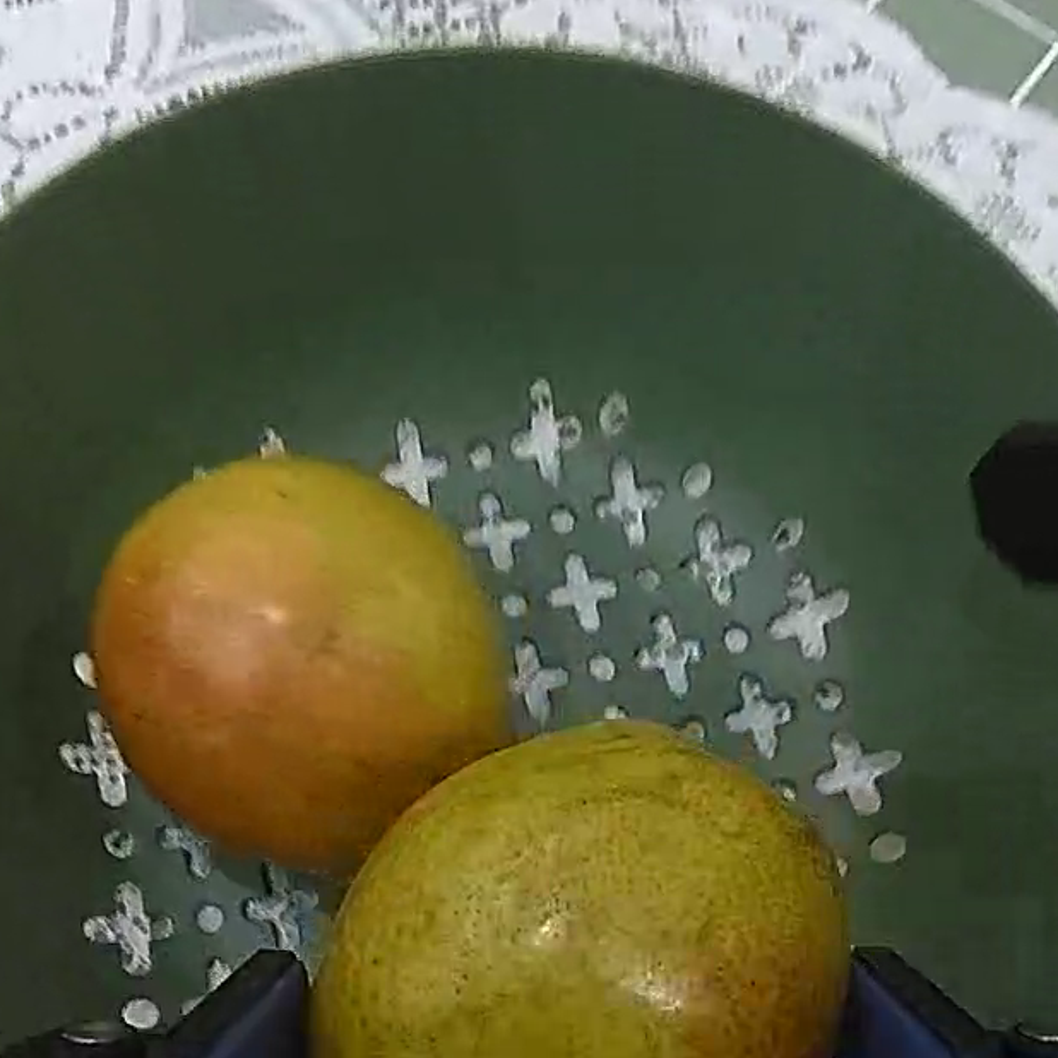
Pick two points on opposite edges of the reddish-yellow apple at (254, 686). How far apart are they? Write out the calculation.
Actual size ≈ 6.0 cm
Opposite edges: (143, 778), (447, 528)
Size in the image = √((447 − 143)² + (778 − 528)²) = 394 px
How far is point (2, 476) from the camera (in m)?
0.183
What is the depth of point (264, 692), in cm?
17.4
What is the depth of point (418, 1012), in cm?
12.8
